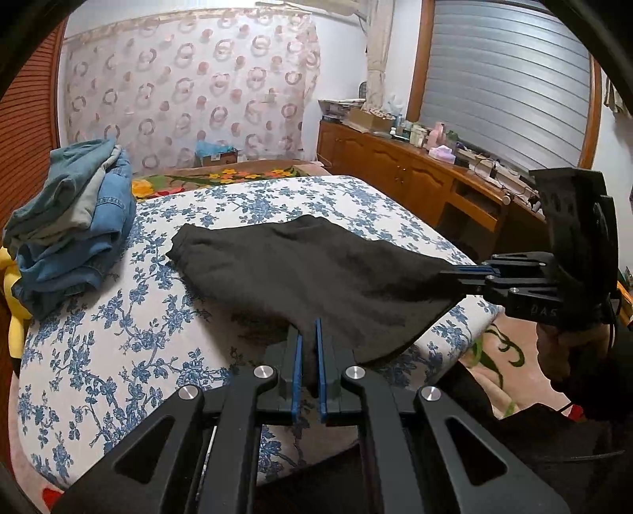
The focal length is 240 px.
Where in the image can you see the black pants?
(317, 273)

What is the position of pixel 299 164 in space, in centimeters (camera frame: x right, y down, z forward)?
(-6.1, -64.6, 146.7)

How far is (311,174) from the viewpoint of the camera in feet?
4.287

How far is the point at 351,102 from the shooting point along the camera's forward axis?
67.09 inches

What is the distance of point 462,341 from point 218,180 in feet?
4.074

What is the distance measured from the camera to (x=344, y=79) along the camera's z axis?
1.747 m

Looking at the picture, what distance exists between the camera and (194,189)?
3.458 ft

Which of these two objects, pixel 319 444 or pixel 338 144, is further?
pixel 338 144

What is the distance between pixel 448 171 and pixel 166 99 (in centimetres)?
200.4

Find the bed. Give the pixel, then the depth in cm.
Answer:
(119, 356), 16.0 cm

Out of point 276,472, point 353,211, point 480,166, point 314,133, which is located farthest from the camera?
point 314,133

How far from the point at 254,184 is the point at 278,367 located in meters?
0.440

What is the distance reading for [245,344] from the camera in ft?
0.648

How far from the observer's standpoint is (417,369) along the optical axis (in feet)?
0.631

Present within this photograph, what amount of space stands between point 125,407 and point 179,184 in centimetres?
121.4

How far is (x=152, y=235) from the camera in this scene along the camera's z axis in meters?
0.302

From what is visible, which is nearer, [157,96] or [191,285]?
[191,285]

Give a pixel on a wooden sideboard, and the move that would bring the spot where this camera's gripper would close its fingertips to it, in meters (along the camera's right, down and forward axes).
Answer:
(415, 174), offset (0.611, -0.558, 1.105)

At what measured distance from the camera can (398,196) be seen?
139.1cm

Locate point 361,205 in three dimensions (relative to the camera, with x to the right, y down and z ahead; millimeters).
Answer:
(96, -114, 440)
